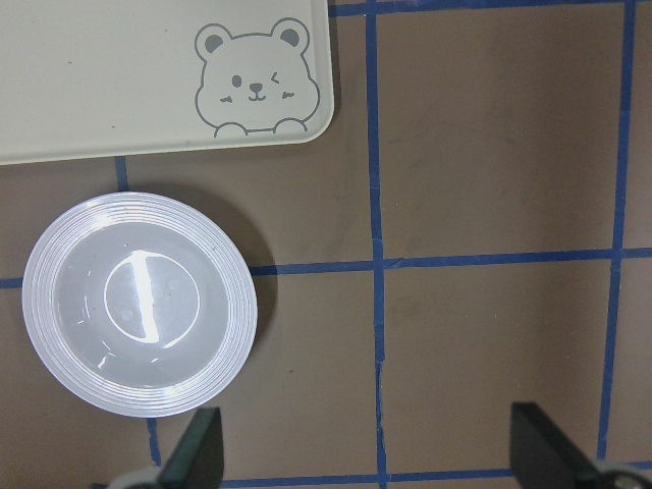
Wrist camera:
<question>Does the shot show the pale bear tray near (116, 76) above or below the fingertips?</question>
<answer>above</answer>
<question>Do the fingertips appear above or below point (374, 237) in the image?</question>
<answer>below</answer>
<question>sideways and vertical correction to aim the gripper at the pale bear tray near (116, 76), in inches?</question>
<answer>left by 8.2, up by 7.4</answer>
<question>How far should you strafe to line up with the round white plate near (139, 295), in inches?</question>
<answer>left by 8.0</answer>
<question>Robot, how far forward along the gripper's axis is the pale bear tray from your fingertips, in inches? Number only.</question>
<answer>11.6</answer>
